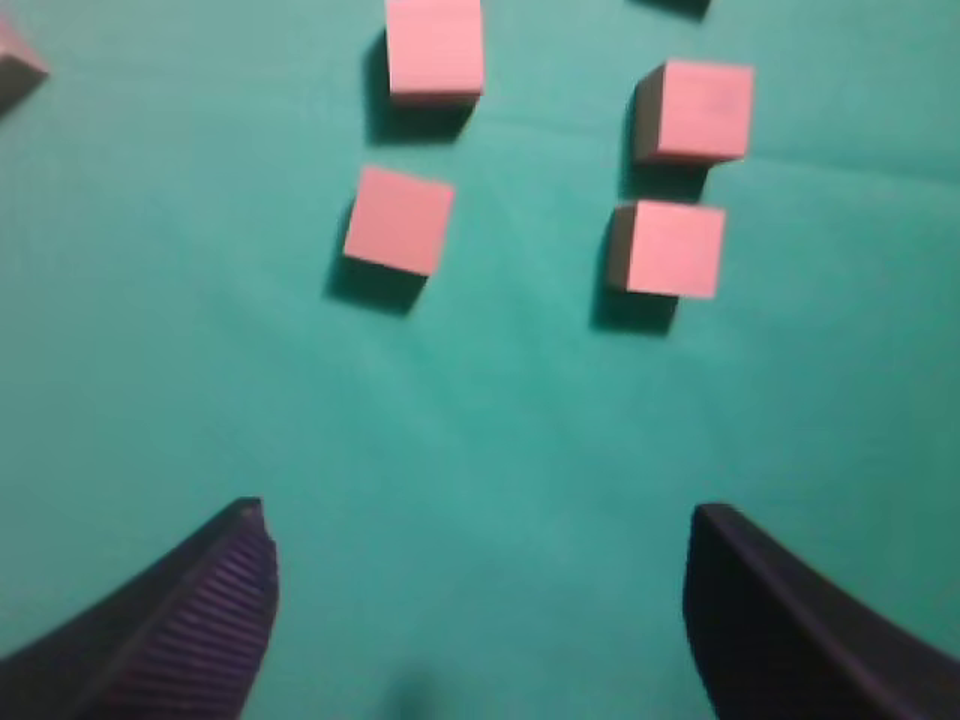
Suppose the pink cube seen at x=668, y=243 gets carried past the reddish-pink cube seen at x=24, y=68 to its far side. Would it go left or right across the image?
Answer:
left
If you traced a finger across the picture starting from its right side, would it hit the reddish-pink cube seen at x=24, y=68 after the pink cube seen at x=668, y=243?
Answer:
yes
